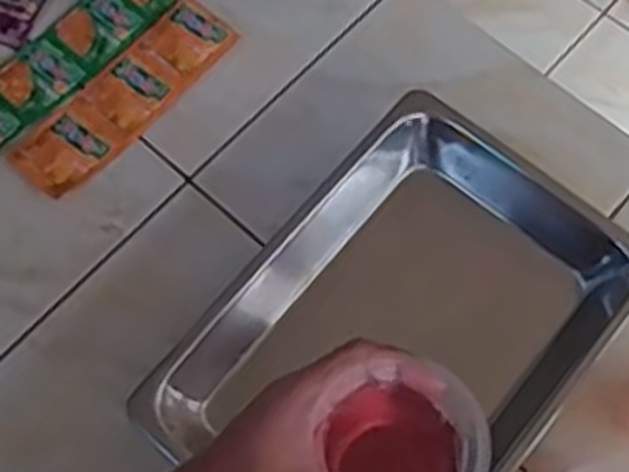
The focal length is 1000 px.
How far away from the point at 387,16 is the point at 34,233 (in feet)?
1.25

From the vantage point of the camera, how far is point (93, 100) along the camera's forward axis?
35.64 inches

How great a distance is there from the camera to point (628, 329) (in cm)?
76.7

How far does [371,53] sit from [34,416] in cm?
43.9

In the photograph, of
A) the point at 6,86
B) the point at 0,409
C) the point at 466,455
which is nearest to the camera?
the point at 466,455

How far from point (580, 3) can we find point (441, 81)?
0.90 m

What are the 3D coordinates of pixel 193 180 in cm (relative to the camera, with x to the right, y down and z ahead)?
(-10.7, -4.9, 88.6)

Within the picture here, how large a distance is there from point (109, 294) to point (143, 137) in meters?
0.15

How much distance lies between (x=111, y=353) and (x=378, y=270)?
0.777 feet

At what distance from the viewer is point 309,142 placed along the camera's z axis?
0.89m

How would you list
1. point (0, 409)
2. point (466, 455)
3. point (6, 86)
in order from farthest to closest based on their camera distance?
1. point (6, 86)
2. point (0, 409)
3. point (466, 455)

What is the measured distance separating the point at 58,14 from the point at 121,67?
0.292ft

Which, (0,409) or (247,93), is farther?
(247,93)

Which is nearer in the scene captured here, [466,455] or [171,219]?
[466,455]

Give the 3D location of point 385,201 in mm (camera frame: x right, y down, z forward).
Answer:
(62, -30, 861)

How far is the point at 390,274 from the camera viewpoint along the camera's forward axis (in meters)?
0.84

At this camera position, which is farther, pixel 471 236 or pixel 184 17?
pixel 184 17

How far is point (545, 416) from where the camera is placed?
75.6cm

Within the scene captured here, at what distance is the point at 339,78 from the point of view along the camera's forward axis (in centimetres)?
92.0

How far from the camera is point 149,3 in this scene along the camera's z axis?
0.94m

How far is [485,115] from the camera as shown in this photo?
35.95 inches

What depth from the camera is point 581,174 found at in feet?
2.93

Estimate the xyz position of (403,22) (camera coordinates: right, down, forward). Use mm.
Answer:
(84, -202, 937)
